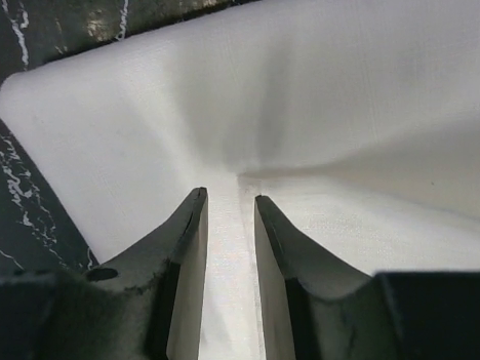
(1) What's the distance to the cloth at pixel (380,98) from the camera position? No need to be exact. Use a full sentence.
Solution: The range from the camera to the cloth at pixel (380,98) is 13 cm.
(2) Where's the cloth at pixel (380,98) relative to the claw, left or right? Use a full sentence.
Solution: Compared with the jaws, the cloth at pixel (380,98) is off to the right.
